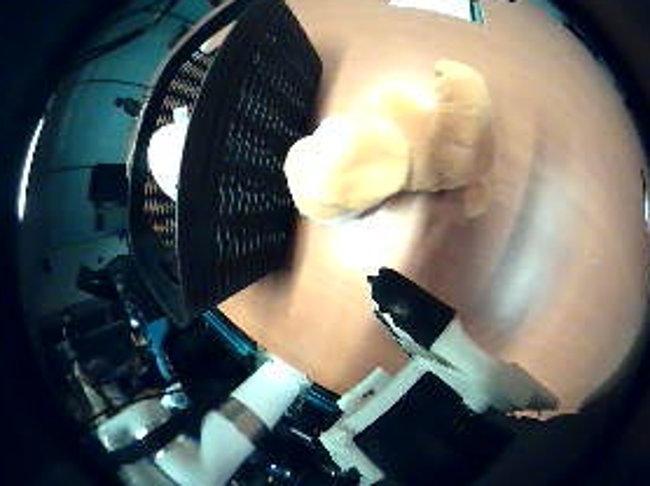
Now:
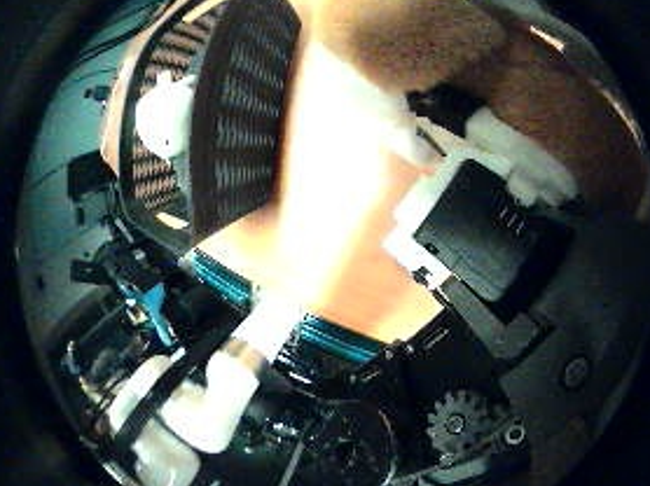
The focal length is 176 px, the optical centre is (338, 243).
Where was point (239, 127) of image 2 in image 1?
[247, 187]
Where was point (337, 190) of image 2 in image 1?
[358, 262]
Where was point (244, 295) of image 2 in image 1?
[249, 350]
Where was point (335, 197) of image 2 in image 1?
[355, 269]
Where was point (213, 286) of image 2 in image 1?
[219, 333]
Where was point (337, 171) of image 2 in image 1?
[359, 241]
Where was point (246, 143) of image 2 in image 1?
[254, 207]
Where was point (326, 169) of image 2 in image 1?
[346, 237]
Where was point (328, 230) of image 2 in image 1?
[345, 304]
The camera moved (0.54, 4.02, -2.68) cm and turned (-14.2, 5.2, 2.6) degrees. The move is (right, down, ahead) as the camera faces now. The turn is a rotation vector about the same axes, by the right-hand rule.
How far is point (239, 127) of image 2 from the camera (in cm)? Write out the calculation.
Same point in image 1: (247, 187)
Lens distortion: too large to triangulate
Depth by eye ≈ 14.2 cm
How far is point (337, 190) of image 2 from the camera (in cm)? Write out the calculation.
Same point in image 1: (358, 262)
Lens distortion: small
With the camera's turn undone = (358, 262) rotated by (14.2, -5.2, -2.6) degrees = (342, 218)
Parallax in y = 218 - 190 = 28 px
Pixels from centre = 218 - 243 = -25 px
Depth = (focal length * move down - pixels from centre * move ahead) / parallax = (176 * 4.02 - (-25) * (-2.68)) / 28 = (707.52 - 67) / 28 = 640.52 / 28 = 22.9 cm
